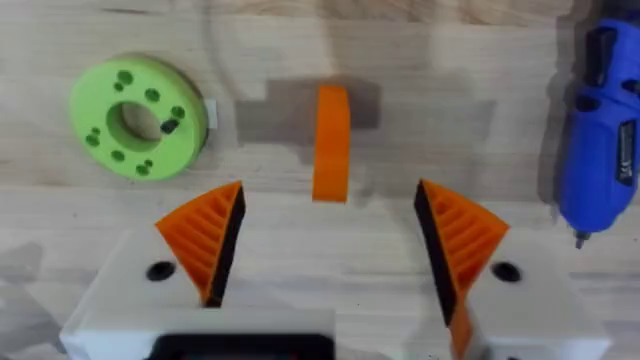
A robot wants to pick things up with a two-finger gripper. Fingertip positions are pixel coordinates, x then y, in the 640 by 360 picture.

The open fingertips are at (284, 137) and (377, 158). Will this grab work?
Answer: Yes

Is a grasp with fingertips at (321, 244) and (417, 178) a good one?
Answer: No

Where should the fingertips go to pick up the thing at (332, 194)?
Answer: [[297, 143], [366, 148]]

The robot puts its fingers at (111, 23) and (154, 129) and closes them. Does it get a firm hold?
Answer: Yes

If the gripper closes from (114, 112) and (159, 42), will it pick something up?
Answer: No

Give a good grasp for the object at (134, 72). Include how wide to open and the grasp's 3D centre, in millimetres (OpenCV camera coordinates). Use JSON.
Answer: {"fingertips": [[81, 54], [142, 114]], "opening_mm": 53, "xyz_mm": [-148, -62, 256]}

